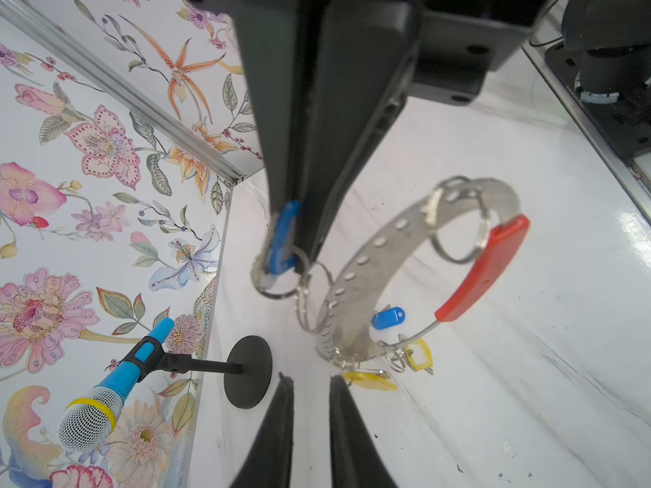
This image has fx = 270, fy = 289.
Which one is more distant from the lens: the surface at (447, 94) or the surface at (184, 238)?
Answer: the surface at (184, 238)
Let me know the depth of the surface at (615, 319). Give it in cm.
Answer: 27.9 centimetres
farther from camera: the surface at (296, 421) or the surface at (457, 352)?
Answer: the surface at (296, 421)
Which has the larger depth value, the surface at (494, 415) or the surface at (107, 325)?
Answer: the surface at (107, 325)
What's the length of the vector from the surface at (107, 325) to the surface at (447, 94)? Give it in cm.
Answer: 64.6 centimetres
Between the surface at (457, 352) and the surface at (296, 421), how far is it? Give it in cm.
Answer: 25.4 centimetres
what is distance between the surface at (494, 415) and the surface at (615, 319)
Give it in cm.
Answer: 14.3 centimetres
